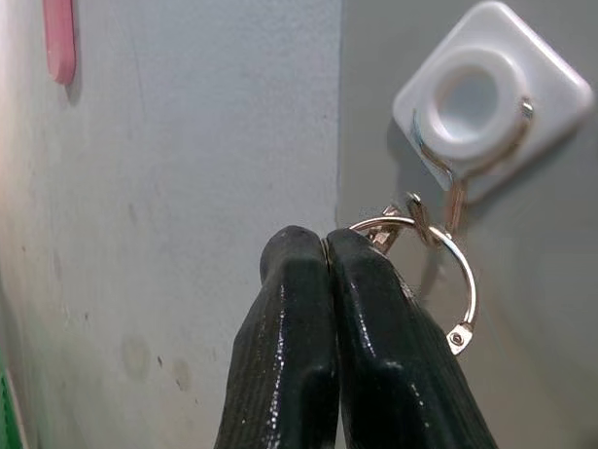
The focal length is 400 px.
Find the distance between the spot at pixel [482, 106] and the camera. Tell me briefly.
Estimated at 9.9 centimeters.

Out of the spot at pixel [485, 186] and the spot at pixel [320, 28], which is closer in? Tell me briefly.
The closer one is the spot at pixel [485, 186].

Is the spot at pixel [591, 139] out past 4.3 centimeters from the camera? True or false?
true

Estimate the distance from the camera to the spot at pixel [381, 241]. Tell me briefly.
That's 13.0 centimeters.

